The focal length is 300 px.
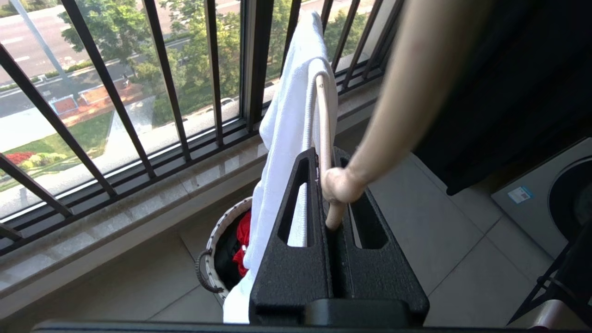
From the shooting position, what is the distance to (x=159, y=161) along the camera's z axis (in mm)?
857

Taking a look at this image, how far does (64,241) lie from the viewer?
76.8cm

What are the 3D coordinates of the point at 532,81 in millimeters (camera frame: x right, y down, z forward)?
(490, -191, 631)

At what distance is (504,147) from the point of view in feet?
2.473

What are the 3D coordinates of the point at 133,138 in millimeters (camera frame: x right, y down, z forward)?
(-398, -81, 719)

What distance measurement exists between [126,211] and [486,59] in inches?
38.70

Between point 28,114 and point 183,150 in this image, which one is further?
point 183,150

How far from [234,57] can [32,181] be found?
1.781ft

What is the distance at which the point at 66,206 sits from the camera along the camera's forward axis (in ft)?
2.470

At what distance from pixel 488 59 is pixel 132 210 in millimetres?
977

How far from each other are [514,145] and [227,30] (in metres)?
0.753

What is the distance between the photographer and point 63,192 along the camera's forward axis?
0.755 meters

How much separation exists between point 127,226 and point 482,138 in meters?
0.987

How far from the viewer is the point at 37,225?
0.731m

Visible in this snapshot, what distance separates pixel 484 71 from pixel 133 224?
982 mm

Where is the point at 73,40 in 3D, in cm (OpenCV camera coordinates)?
(-38.5, -22.3, 50.7)

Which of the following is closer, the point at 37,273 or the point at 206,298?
the point at 37,273

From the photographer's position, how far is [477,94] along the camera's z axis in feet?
2.412

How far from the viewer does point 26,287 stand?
0.735 metres

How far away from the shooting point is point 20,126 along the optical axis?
559 mm

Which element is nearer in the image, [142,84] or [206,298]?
[142,84]
